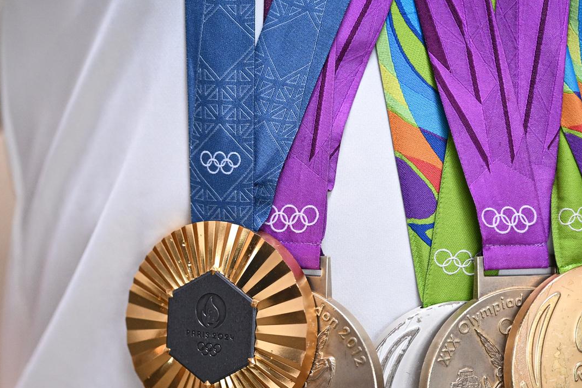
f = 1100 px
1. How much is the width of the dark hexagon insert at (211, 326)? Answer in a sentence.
The estimated width of the dark hexagon insert at (211, 326) is 36mm.
